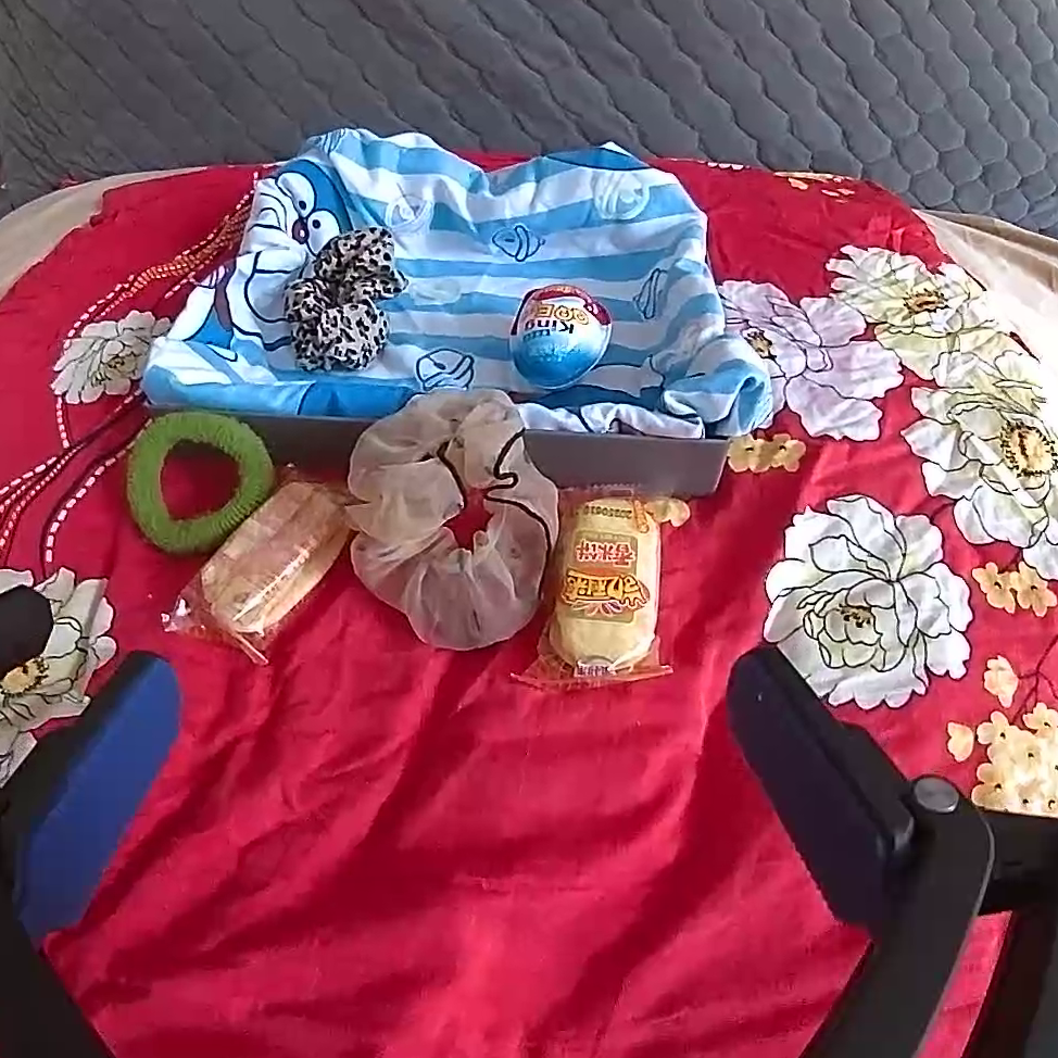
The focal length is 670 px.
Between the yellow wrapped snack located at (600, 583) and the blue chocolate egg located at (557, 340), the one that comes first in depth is the yellow wrapped snack.
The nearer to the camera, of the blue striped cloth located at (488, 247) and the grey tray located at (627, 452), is the grey tray.
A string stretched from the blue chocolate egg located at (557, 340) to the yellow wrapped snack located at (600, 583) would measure 13.6 cm.
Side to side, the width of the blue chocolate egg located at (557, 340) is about 4.9 cm.
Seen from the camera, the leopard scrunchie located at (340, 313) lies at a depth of 37.6 cm.
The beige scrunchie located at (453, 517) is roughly 8.2 cm across.
